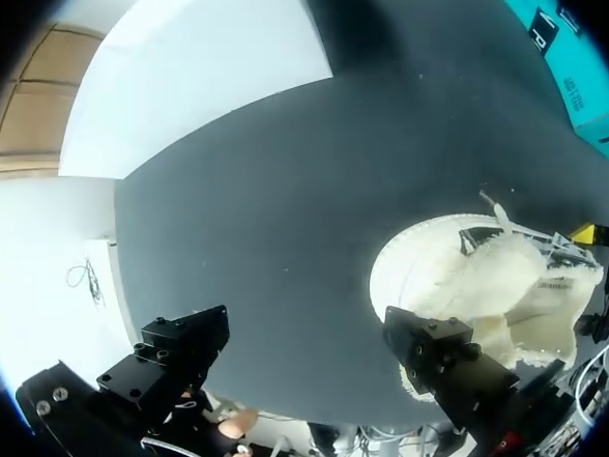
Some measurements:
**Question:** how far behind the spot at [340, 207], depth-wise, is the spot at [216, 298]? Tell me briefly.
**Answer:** Just about 1.8 inches.

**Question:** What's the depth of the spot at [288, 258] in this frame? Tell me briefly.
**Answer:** 7.8 inches.

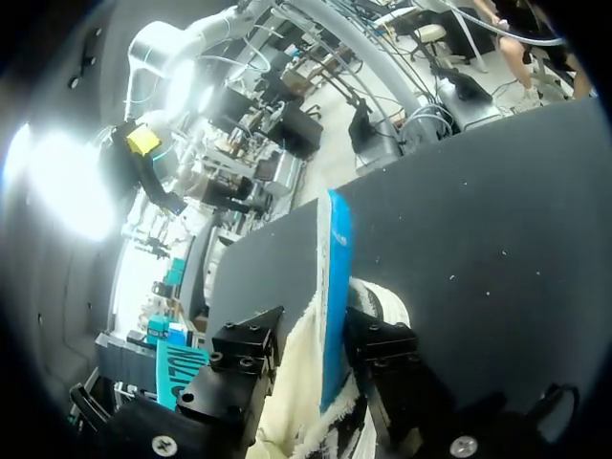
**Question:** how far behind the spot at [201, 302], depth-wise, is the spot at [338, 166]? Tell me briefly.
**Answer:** Just about 21.9 inches.

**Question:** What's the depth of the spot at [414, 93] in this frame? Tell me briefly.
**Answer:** 26.2 inches.

